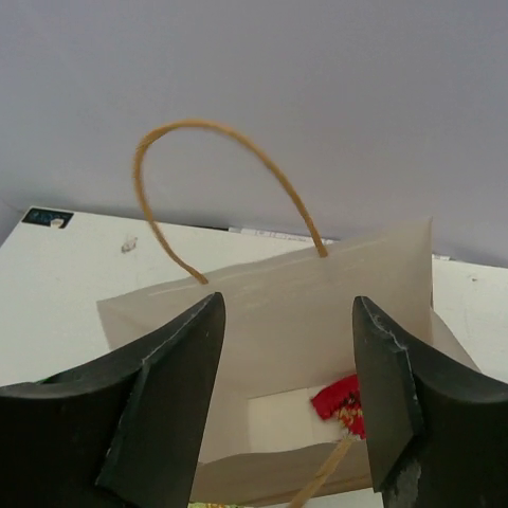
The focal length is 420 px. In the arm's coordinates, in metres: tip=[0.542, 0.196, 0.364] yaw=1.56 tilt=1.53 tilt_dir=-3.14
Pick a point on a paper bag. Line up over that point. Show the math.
Paper bag: pixel (275, 433)
Going straight down, the gripper lands at: (377, 471)
Gap right in the image ≈ -0.100 m
Gap up in the image ≈ 0.037 m
Image right, in the arm's axes = (cos(yaw), sin(yaw)) = (cos(1.56), sin(1.56)) = (0.011, 1.000)
Image up, in the arm's axes = (-sin(yaw), cos(yaw)) = (-1.000, 0.011)
Move = gap right × image right + gap up × image up = -0.100 × (0.011, 1.000) + 0.037 × (-1.000, 0.011) = (-0.038, -0.100) m
New position = tip + move = (0.542, 0.196) + (-0.038, -0.100) = (0.504, 0.096) m
Length of the move = √((-0.038)² + (-0.100)²) = 0.107 m
Lined up to begin with (within 0.02 m)? 0.107 ≥ 0.02, so no
